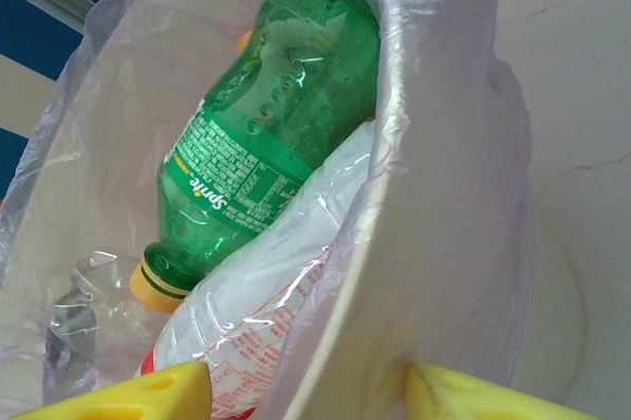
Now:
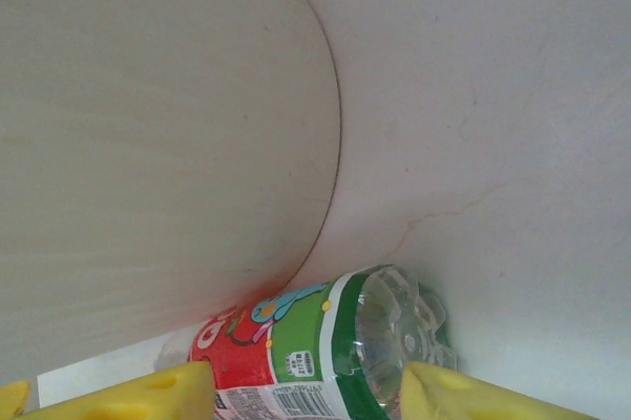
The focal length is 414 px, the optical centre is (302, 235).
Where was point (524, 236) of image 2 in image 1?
out of view
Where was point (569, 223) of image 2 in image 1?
out of view
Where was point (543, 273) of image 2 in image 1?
out of view
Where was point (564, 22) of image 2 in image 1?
out of view
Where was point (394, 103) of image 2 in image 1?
[622, 379]
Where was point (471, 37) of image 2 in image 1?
out of view
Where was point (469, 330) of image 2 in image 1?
out of view
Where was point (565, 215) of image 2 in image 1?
out of view
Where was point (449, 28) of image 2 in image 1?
out of view
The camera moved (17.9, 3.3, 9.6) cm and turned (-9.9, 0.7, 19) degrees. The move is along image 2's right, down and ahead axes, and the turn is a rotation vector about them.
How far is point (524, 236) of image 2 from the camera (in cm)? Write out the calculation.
Match in image 1: out of view, so can't triangulate
Depth ≈ 14.8 cm
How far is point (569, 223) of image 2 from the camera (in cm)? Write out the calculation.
Match in image 1: out of view, so can't triangulate
Depth ≈ 13.8 cm
